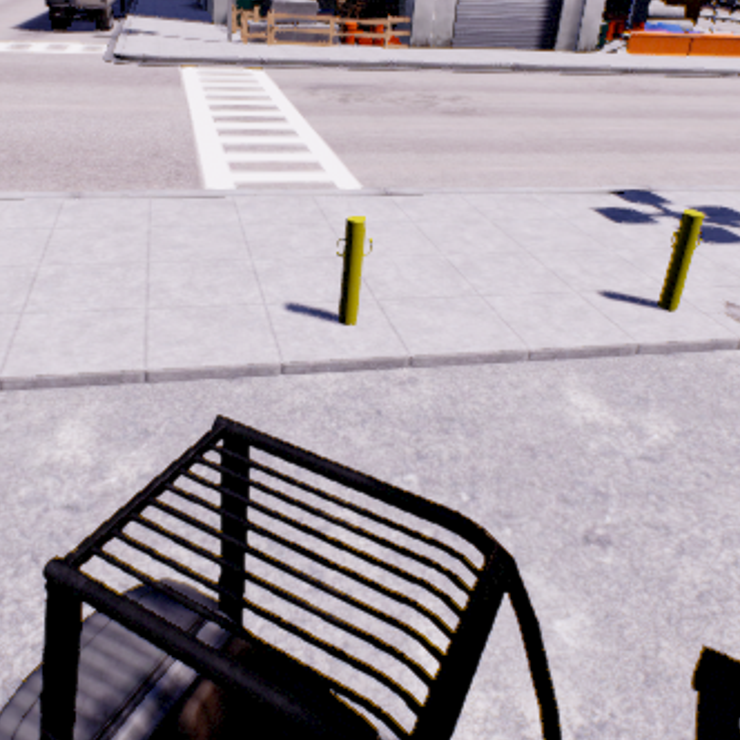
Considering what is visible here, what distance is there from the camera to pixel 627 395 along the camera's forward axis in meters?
7.39

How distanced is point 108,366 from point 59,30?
30894 mm

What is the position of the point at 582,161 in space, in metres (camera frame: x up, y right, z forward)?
(4.64, 4.63, 15.69)

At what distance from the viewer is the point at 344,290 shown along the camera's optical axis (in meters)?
7.51

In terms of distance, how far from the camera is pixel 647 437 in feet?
22.4

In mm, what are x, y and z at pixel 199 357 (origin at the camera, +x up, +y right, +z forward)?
(141, -1670, 6867)

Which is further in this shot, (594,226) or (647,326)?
(594,226)

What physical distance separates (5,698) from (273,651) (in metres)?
2.99

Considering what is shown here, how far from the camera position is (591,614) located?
16.7 ft

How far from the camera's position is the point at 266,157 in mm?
14066

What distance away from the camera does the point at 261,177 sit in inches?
506

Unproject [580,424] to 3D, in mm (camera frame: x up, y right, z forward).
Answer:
(-430, 1865, 6887)

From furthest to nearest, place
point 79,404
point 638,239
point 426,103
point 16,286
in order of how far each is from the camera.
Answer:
point 426,103 > point 638,239 > point 16,286 > point 79,404

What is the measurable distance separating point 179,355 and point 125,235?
10.7 ft

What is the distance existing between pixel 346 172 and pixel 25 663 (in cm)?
1093

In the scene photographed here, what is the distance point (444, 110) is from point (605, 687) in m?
17.5

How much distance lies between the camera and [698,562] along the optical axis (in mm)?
5608

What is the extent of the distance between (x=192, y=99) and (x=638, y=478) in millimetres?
16420

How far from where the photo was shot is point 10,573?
472 cm

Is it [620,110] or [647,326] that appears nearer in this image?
[647,326]

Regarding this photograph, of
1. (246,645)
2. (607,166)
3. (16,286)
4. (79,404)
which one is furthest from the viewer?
(607,166)

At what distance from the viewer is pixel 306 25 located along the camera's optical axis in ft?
92.7

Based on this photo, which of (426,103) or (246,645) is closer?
(246,645)
